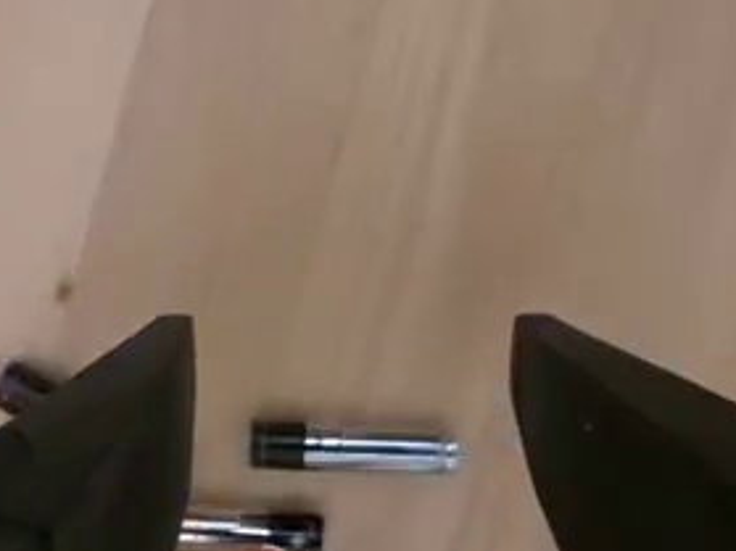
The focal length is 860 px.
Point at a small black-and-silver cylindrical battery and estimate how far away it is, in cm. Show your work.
Pixel: (291, 446)
Edges: (252, 443), (457, 449)
Size in pixels = √((457 − 252)² + (449 − 443)²) = 205 px
Real size ≈ 4.2 cm
Depth = focal length × real size / size in pixels = 860 × 4.2 / 205 = 17.6 cm
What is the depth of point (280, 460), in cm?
17.3
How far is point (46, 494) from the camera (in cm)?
6.1
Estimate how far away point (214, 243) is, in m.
0.176
